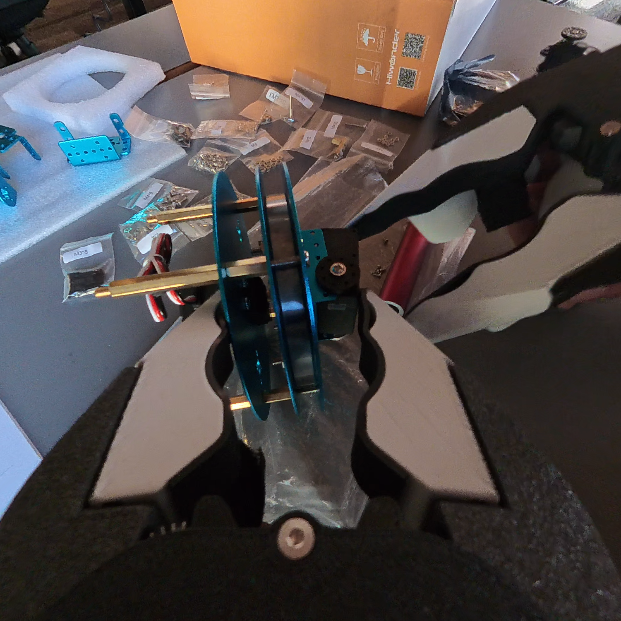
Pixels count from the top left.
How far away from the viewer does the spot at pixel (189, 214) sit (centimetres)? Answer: about 14 cm
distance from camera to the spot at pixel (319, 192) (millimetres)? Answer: about 290 mm
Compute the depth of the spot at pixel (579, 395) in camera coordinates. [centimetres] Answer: about 20 cm
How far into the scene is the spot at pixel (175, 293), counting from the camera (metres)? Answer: about 0.14 m
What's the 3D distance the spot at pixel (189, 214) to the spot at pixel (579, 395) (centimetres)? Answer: about 24 cm
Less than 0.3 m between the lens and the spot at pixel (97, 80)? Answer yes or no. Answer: no
